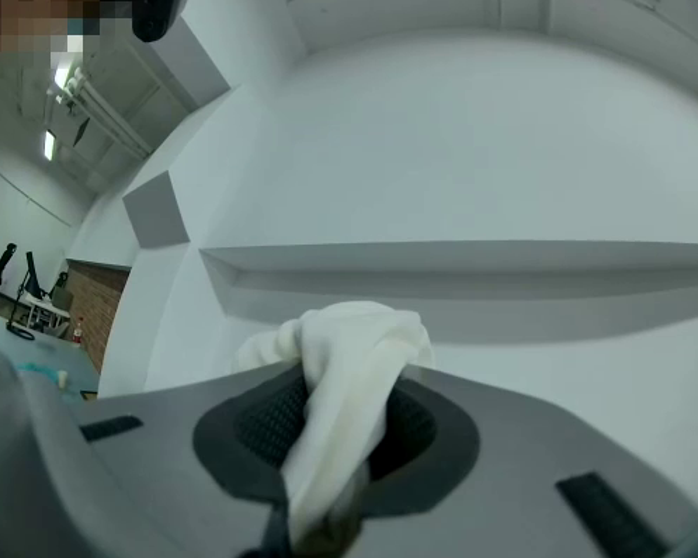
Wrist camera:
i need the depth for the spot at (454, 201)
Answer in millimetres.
338 millimetres
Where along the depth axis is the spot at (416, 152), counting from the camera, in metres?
0.402 metres
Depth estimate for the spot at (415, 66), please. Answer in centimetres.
57.0 centimetres
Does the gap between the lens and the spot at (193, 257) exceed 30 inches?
nope
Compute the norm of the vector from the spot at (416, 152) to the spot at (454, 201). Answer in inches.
6.2 inches
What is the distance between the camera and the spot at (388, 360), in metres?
0.092 metres
